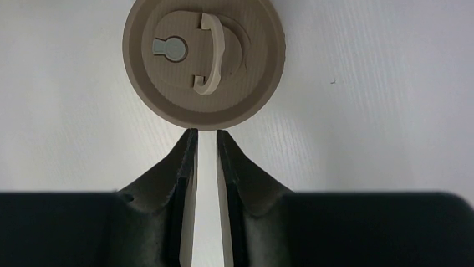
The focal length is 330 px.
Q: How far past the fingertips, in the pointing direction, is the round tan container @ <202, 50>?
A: 0.088 m
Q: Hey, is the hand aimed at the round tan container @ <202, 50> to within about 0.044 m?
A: yes
